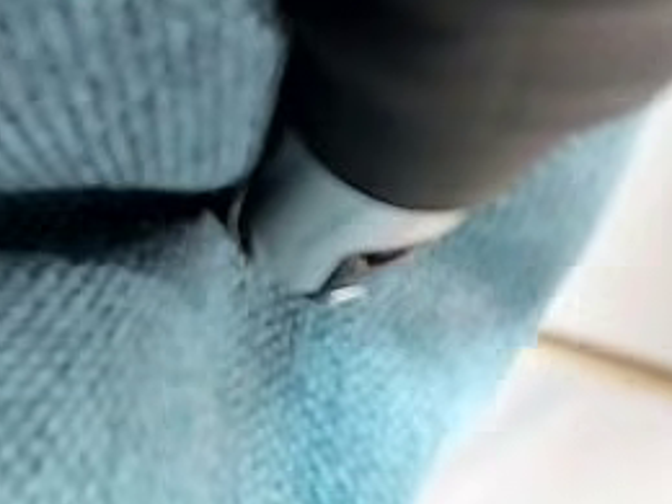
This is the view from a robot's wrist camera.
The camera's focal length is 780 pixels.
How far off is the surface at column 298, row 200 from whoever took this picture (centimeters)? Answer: 8.8cm
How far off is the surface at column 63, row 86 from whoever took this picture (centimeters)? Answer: 6.7cm
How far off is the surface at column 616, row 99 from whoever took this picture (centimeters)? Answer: 7.9cm
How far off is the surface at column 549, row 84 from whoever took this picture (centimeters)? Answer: 7.4cm
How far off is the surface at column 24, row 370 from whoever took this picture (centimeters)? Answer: 7.4cm
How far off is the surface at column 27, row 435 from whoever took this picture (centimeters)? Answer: 7.3cm
